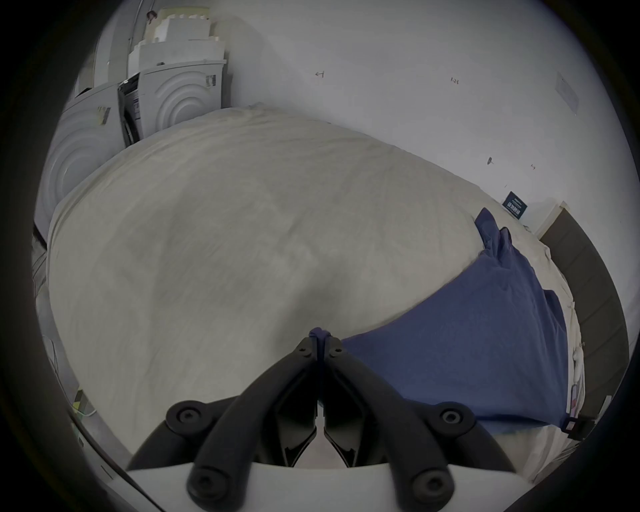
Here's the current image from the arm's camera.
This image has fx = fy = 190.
Relative to the spot at pixel [217, 349], how far back does the spot at pixel [466, 274] sit (meters)? No need to be exact.
=> 0.12 meters
what is distance of the spot at pixel [310, 123] to the camera
[meters] No need to be exact.
=> 0.67 meters
Tell me which of the spot at pixel [318, 236] and the spot at pixel [404, 311] sits nearer to the lens.
=> The spot at pixel [404, 311]
What is the depth value of the spot at pixel [431, 269] (meters)? No need to be exact.
=> 0.24 meters
Give the depth of the spot at pixel [412, 272] relative to the camera. [meters] No need to be exact.
=> 0.23 meters
